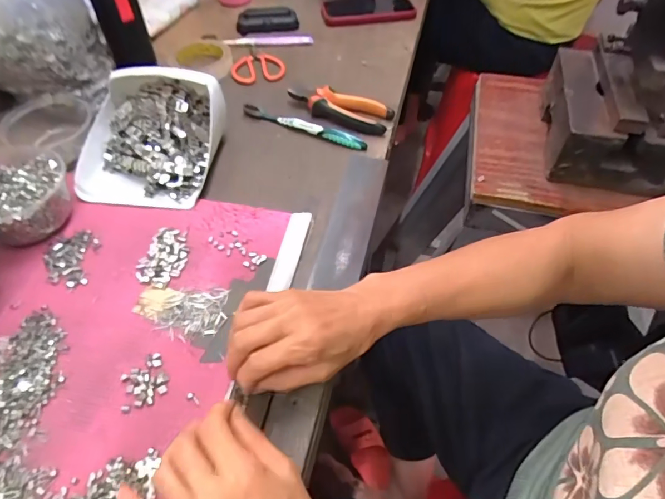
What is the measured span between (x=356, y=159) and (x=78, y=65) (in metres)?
0.39

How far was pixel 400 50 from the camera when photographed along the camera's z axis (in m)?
0.76

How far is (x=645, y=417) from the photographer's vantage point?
10.67 inches

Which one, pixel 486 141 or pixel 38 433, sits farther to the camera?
pixel 486 141

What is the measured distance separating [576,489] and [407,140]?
4.163 feet

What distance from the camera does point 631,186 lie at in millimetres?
584

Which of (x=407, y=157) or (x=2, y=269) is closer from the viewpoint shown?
(x=2, y=269)

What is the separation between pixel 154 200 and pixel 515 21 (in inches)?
38.09

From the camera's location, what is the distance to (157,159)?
51.1 centimetres

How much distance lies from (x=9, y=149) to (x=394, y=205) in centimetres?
125.1

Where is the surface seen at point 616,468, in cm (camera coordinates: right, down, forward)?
(17.1, 13.2, 27.6)

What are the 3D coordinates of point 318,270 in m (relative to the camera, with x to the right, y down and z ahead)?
(-0.015, 0.021, 0.456)

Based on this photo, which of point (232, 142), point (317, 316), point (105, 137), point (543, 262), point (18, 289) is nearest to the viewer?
point (317, 316)

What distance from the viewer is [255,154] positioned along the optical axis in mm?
588

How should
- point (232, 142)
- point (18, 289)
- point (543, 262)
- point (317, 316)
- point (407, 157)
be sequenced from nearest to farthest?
point (317, 316)
point (543, 262)
point (18, 289)
point (232, 142)
point (407, 157)

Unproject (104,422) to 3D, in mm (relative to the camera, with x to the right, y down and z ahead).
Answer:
(-186, 141, 359)

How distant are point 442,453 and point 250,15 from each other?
2.475 feet

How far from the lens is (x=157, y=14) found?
802 mm

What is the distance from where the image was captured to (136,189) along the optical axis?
1.723 feet

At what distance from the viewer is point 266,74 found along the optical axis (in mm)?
695

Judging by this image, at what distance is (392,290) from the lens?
1.263ft

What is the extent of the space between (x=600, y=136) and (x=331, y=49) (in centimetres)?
42.6
